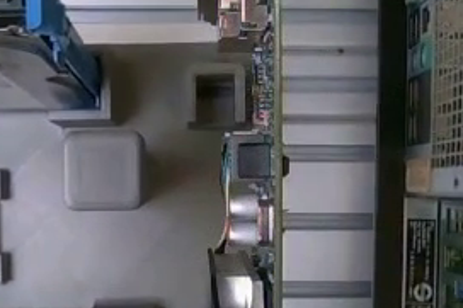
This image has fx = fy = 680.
the small gray block at (104, 159) width, estimated: 2.8cm
distance camera to the small gray block at (104, 159): 24.3cm
